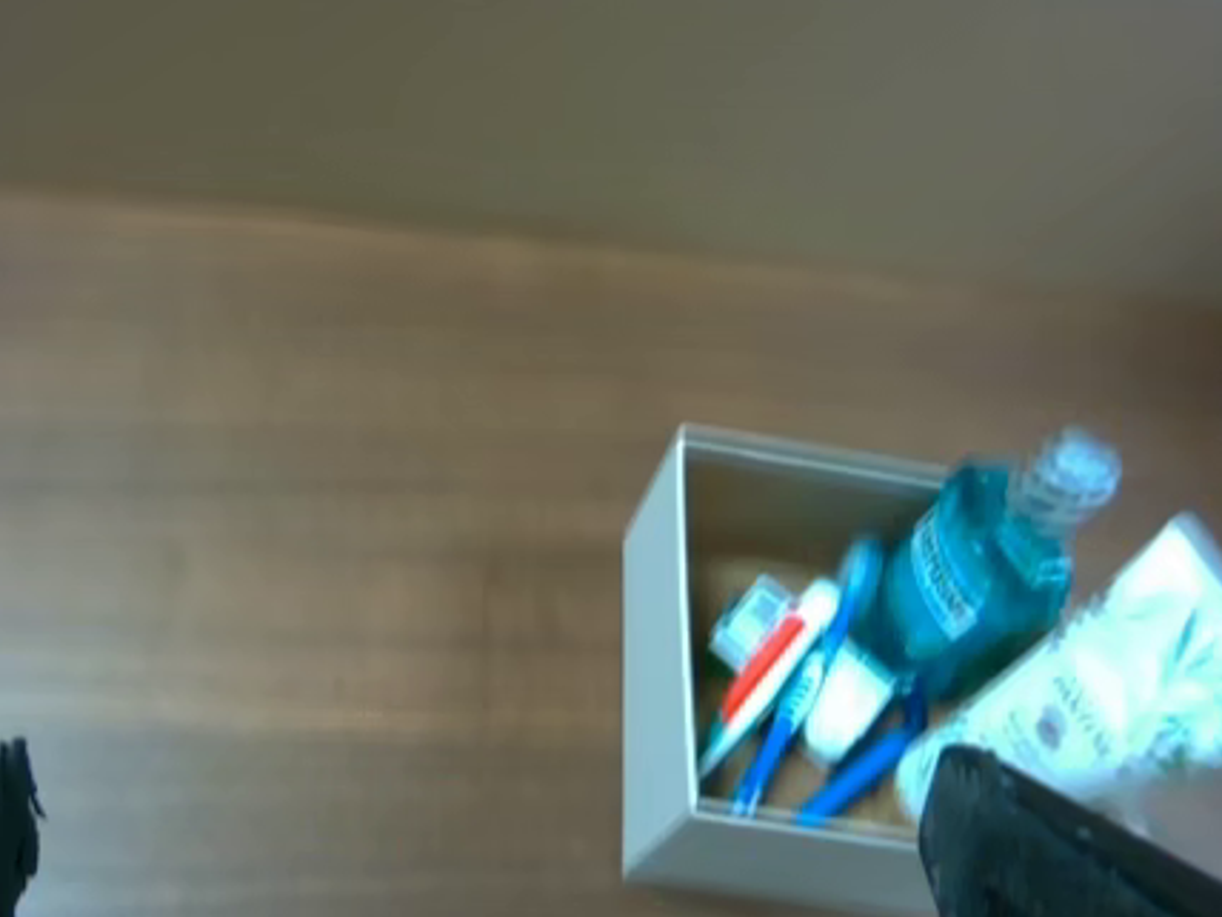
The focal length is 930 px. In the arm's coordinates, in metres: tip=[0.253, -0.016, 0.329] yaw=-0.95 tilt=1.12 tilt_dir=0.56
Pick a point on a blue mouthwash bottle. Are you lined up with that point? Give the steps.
Blue mouthwash bottle: pixel (980, 569)
Spot straight below the gripper: below the picture
Offset right in the picture ~ 0.258 m
Offset up in the picture ~ 0.187 m
Picture right, in the arm's axes = (cos(yaw), sin(yaw)) = (cos(-0.95), sin(-0.95)) = (0.582, -0.813)
Picture up, in the arm's axes = (-sin(yaw), cos(yaw)) = (0.813, 0.582)
Move = offset right * picture right + offset up * picture up = 0.258 * (0.582, -0.813) + 0.187 * (0.813, 0.582) = (0.302, -0.101) m
New position = tip + move = (0.253, -0.016) + (0.302, -0.101) = (0.555, -0.117) m
Length of the move = sqrt(0.302**2 + (-0.101)**2) = 0.318 m
Lined up (within 0.02 m)? 0.318 >= 0.02, so no
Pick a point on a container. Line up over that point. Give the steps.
Container: pixel (758, 504)
Spot straight below the gripper: below the picture
Offset right in the picture ~ 0.185 m
Offset up in the picture ~ 0.253 m
Picture right, in the arm's axes = (cos(yaw), sin(yaw)) = (cos(-0.95), sin(-0.95)) = (0.582, -0.813)
Picture up, in the arm's axes = (-sin(yaw), cos(yaw)) = (0.813, 0.582)
Move = offset right * picture right + offset up * picture up = 0.185 * (0.582, -0.813) + 0.253 * (0.813, 0.582) = (0.313, -0.003) m
New position = tip + move = (0.253, -0.016) + (0.313, -0.003) = (0.566, -0.019) m
Length of the move = sqrt(0.313**2 + (-0.003)**2) = 0.313 m
Lined up to begin with (within 0.02 m)? 0.313 >= 0.02, so no
